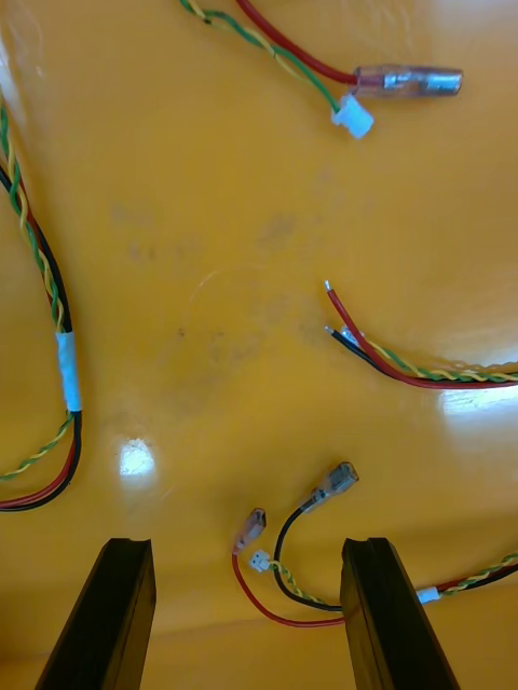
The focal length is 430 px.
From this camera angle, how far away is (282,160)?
95 millimetres

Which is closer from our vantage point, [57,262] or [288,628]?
[57,262]

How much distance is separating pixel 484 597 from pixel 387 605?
11.8cm

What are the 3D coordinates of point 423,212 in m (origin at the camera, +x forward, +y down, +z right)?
(0.101, -0.031, 0.042)

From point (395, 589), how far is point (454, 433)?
0.06 meters

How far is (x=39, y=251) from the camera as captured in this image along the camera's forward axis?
0.331 ft

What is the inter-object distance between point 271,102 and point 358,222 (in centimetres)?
3.3

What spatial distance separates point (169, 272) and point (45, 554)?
0.371 feet

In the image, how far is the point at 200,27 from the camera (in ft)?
0.28

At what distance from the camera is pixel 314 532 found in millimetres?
147

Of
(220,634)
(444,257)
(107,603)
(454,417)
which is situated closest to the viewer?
(107,603)

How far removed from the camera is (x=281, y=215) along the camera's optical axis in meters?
0.10

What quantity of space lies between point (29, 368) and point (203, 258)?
5.7 cm

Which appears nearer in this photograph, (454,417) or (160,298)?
(160,298)

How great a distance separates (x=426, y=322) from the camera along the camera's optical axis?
0.11 metres

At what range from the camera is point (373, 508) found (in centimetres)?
14.3

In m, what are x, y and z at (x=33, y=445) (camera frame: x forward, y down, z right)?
(0.127, 0.030, -0.065)

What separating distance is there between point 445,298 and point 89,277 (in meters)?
0.09

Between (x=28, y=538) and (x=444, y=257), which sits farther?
(x=28, y=538)

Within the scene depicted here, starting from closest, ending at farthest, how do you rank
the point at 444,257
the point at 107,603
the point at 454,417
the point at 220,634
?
the point at 107,603 < the point at 444,257 < the point at 454,417 < the point at 220,634

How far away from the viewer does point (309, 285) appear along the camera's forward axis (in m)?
0.11

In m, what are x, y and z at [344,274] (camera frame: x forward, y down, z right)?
(0.107, -0.018, 0.024)

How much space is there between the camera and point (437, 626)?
16.2cm
